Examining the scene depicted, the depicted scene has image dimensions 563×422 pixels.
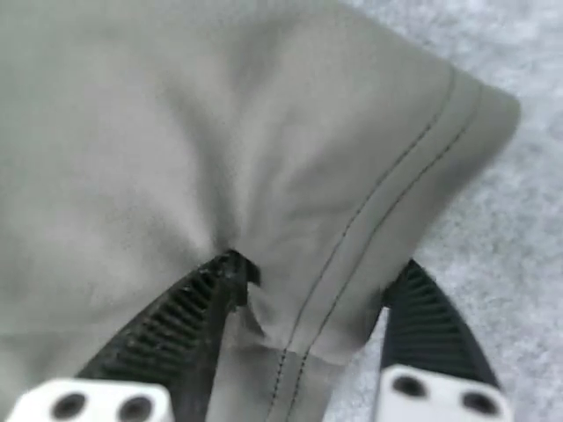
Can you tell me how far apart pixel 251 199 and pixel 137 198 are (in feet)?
0.111

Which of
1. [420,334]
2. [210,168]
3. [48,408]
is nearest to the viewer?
[48,408]

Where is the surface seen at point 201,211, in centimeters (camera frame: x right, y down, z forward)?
(-2.3, 0.2, 12.0)

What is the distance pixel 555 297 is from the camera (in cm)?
12.8

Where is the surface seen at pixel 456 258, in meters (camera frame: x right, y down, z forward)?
(0.055, 0.016, 0.122)

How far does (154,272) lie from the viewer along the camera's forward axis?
128 mm

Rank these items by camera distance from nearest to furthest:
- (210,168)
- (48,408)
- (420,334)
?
1. (48,408)
2. (420,334)
3. (210,168)

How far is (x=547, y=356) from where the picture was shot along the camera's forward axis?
140 mm

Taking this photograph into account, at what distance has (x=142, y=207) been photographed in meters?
0.120

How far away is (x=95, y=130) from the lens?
110 mm

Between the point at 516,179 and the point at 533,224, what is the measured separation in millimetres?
16

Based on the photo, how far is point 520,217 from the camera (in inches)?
4.51

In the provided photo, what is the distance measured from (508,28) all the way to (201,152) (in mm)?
81

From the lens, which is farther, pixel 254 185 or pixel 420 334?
pixel 254 185

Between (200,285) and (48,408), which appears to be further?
(200,285)

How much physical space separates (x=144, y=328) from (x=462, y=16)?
102mm

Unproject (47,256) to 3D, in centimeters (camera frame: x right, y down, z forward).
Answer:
(-7.3, 1.6, 12.7)

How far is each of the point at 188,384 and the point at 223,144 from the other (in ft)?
0.199

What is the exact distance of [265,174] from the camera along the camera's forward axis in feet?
0.367

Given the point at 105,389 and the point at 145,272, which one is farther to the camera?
the point at 145,272

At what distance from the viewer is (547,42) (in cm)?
9.3

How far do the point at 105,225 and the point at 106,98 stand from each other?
39 millimetres

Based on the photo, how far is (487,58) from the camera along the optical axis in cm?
9.6
